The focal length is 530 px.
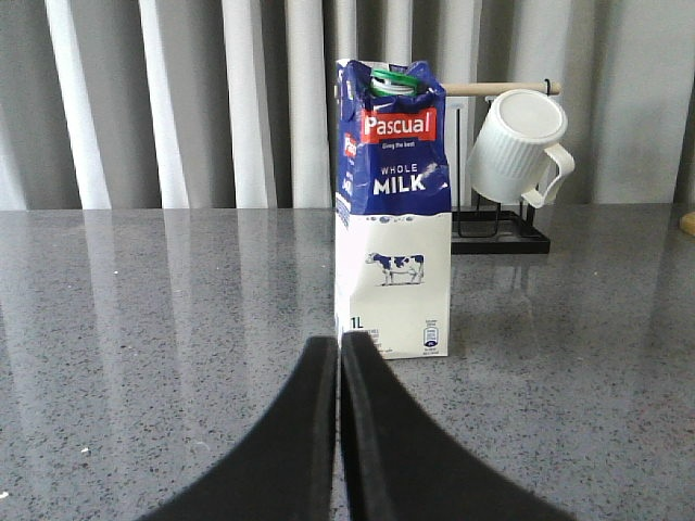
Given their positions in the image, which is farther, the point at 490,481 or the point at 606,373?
the point at 606,373

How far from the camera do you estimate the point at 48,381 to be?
0.36 metres

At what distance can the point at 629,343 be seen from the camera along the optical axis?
1.298ft

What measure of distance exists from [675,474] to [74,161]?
0.78 meters

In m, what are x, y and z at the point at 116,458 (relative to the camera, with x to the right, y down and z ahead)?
(-0.125, 0.120, 0.290)

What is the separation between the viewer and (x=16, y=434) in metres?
0.31

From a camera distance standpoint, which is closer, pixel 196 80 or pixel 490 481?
pixel 490 481

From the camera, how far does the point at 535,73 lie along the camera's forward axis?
0.73 metres

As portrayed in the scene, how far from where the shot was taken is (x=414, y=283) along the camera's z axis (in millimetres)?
351

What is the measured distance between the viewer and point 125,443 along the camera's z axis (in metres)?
0.30

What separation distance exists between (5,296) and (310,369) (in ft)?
1.64

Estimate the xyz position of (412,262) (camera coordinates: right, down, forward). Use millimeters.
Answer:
(41, 16, 343)

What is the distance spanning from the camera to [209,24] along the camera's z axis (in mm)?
721

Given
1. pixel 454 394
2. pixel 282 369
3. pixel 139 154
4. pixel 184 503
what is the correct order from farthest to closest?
1. pixel 139 154
2. pixel 282 369
3. pixel 454 394
4. pixel 184 503

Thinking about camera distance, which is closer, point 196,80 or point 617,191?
point 196,80

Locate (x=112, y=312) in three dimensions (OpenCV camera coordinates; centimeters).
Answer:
(-20.2, 6.5, 45.9)

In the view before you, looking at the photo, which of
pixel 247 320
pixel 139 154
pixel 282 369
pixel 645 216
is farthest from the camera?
pixel 139 154

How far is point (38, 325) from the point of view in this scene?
1.435 ft

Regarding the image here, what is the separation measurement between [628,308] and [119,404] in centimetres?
39.8

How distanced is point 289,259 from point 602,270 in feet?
1.05

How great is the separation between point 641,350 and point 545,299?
96 mm

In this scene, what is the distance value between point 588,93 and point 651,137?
0.11 meters

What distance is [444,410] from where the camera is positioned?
1.066ft
